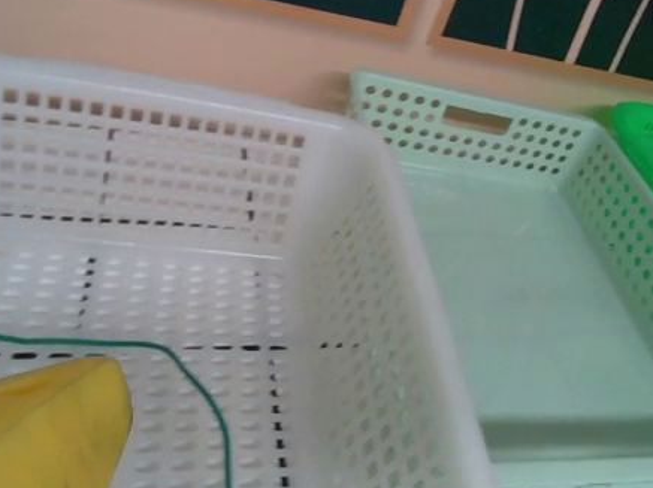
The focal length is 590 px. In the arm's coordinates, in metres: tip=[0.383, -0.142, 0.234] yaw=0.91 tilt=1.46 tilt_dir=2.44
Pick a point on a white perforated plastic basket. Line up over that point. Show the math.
White perforated plastic basket: pixel (162, 154)
Going straight down, the gripper lands: below the image
Error right in the image: about -0.107 m
Error up in the image: about 0.237 m
Image right, in the arm's axes = (cos(yaw), sin(yaw)) = (cos(0.91), sin(0.91)) = (0.614, 0.790)
Image up, in the arm's axes = (-sin(yaw), cos(yaw)) = (-0.790, 0.614)
Move = error right * image right + error up * image up = -0.107 * (0.614, 0.790) + 0.237 * (-0.790, 0.614) = (-0.253, 0.061) m
New position = tip + move = (0.383, -0.142) + (-0.253, 0.061) = (0.130, -0.081) m
Distance to move = sqrt((-0.253)^2 + 0.061^2) = 0.260 m
Lined up before the move (within 0.02 m)? 0.260 >= 0.02, so no
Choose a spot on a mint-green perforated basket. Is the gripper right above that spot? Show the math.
Mint-green perforated basket: pixel (429, 102)
Going straight down, the gripper lands: below the image
Error right in the image: about 0.061 m
Error up in the image: about 0.401 m
Image right, in the arm's axes = (cos(yaw), sin(yaw)) = (cos(0.91), sin(0.91)) = (0.614, 0.790)
Image up, in the arm's axes = (-sin(yaw), cos(yaw)) = (-0.790, 0.614)
Move = error right * image right + error up * image up = 0.061 * (0.614, 0.790) + 0.401 * (-0.790, 0.614) = (-0.279, 0.294) m
New position = tip + move = (0.383, -0.142) + (-0.279, 0.294) = (0.104, 0.152) m
Distance to move = sqrt((-0.279)^2 + 0.294^2) = 0.405 m
Lined up (within 0.02 m)? 0.405 >= 0.02, so no
